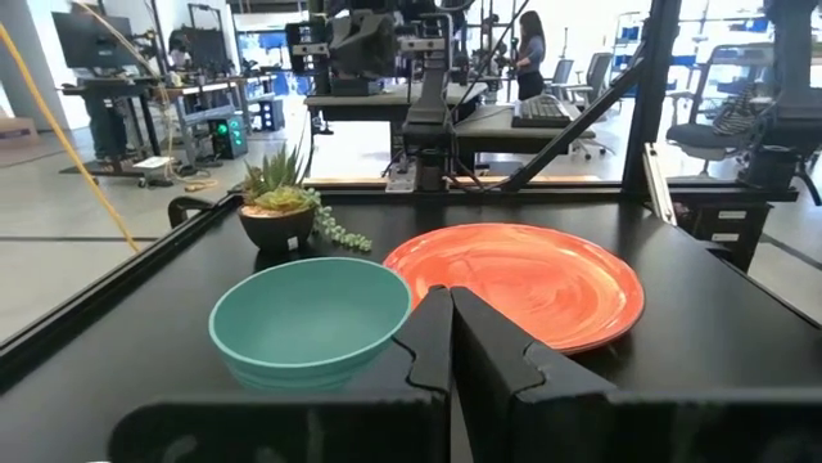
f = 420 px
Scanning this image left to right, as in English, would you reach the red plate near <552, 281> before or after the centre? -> after
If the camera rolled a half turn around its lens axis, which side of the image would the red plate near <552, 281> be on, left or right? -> left
